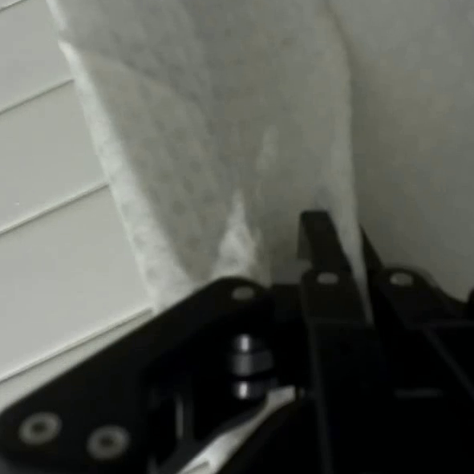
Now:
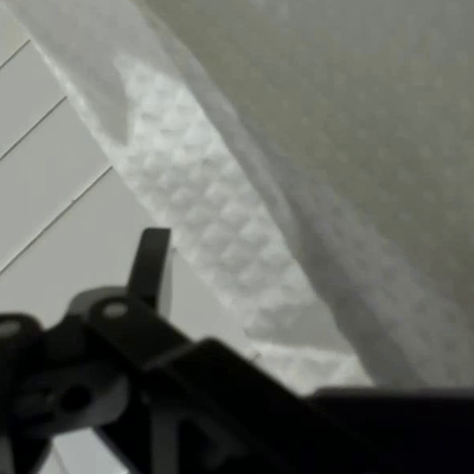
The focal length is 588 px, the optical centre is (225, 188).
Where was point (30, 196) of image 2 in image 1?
out of view
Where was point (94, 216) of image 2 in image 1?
[18, 29]
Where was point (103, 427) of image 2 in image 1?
on the gripper
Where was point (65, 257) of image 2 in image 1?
out of view
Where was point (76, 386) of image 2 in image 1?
on the gripper
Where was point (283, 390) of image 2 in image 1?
on the gripper
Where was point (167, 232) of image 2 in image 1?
on the gripper
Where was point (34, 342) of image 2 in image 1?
on the gripper
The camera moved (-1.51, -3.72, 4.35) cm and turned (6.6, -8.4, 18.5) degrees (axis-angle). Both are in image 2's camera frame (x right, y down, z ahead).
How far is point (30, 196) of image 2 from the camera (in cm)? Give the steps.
In image 1: out of view, so can't triangulate
Depth: about 39.3 cm
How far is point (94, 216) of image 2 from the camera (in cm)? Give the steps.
In image 1: (18, 29)
Lens distortion: small
With the camera's turn undone = (18, 29) rotated by (-6.6, 8.4, -18.5) degrees = (86, 159)
Shift in y = 159 - 216 = -57 px
Pixels from centre = 159 - 188 = -29 px
Depth = (focal length * move down - pixels from centre * move ahead) / shift = (588 * (-3.72) - (-29) * 4.35) / (-57) = (-2187.36 - (-126.15)) / (-57) = -2061.21 / (-57) = 36.2 cm
